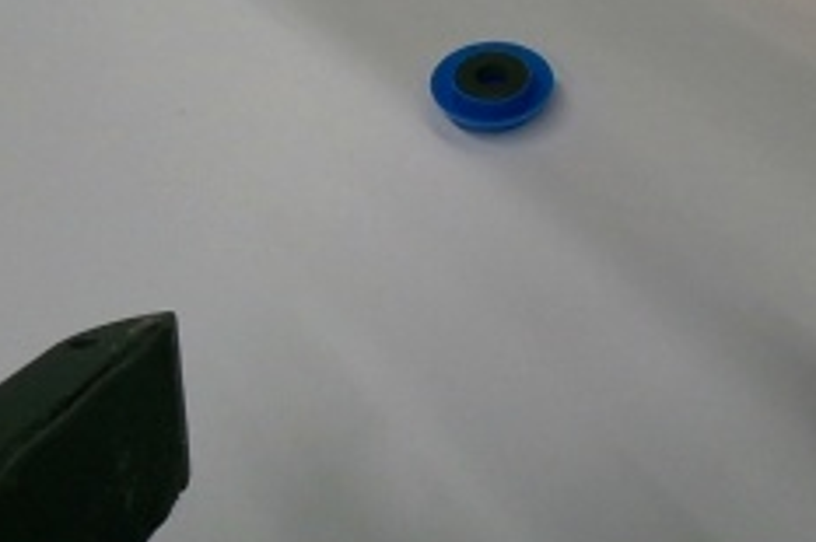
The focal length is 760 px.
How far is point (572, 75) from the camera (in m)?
0.190
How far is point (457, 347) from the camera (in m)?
0.147
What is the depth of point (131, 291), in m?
0.159
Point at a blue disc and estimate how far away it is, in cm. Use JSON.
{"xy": [492, 82], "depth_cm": 18.3}
